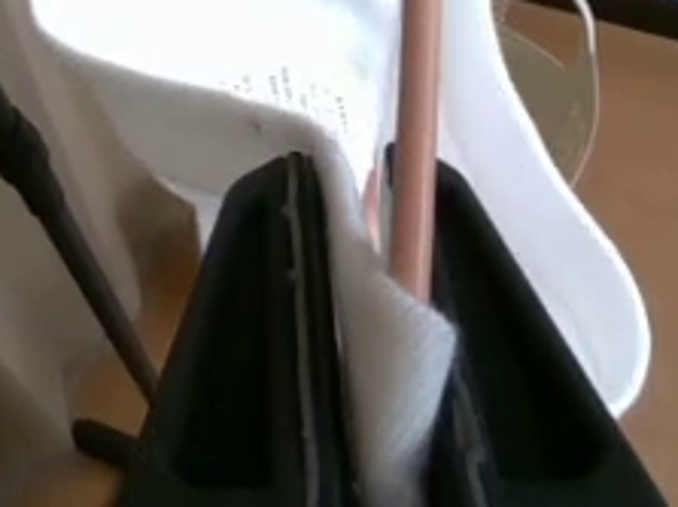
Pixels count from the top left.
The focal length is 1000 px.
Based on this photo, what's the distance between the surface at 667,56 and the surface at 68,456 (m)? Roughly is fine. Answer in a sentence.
In the real scene, the surface at 667,56 and the surface at 68,456 are separated by 1.2 m, point to point.
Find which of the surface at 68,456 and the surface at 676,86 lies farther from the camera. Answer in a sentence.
For the surface at 68,456 versus the surface at 676,86, the deeper object is the surface at 676,86.
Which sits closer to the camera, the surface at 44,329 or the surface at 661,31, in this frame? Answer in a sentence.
Of the surface at 44,329 and the surface at 661,31, the camera is closer to the surface at 44,329.
